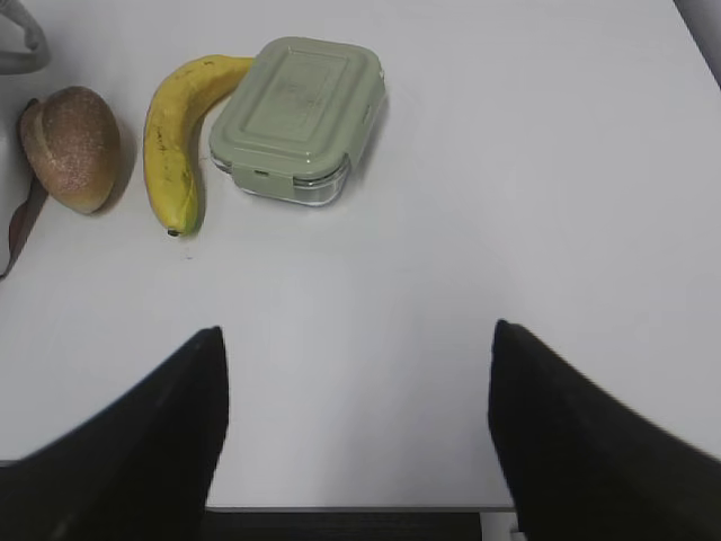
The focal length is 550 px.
- lunch box position in the image: <299, 118>
- the spot at <264, 163> to the spot at <295, 220> straight line: 5.8 cm
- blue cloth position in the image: not visible
